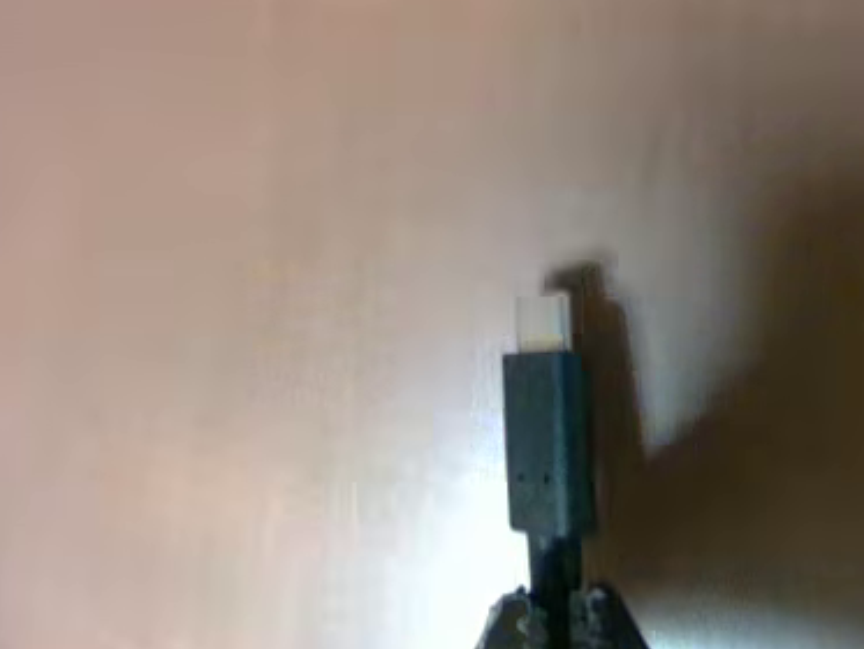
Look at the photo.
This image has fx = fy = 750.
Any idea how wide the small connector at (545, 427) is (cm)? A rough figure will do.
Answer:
1 centimeter
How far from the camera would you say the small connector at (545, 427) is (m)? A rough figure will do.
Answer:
0.09 meters
